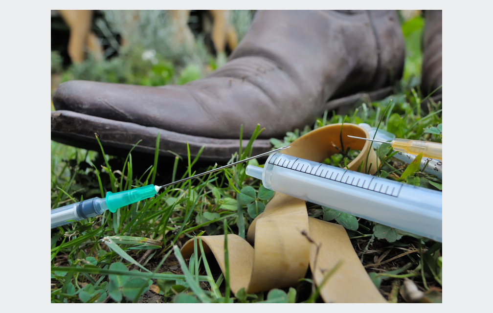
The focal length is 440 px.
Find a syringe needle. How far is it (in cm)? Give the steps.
Location: (221, 168)
Edge pixels: (156, 189), (289, 146)
Span in pixels = √((289 - 156)² + (189 - 146)²) = 140 px
Real span ≈ 4.1 cm
Depth = focal length · real span / span in pixels = 440 · 4.1 / 140 = 12.9 cm
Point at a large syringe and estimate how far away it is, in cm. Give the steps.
Location: (355, 193)
Edge pixels: (247, 166), (441, 217)
Span in pixels = √((441 - 247)² + (217 - 166)²) = 201 px
Real span ≈ 5.3 cm
Depth = focal length · real span / span in pixels = 440 · 5.3 / 201 = 11.6 cm
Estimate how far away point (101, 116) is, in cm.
15.9
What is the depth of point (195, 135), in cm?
17.1
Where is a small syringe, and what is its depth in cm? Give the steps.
Location: (122, 197)
Edge pixels: (51, 219), (288, 146)
Span in pixels = √((288 - 51)² + (219 - 146)²) = 248 px
Real span ≈ 7.3 cm
Depth = focal length · real span / span in pixels = 440 · 7.3 / 248 = 13.0 cm
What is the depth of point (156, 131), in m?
0.16
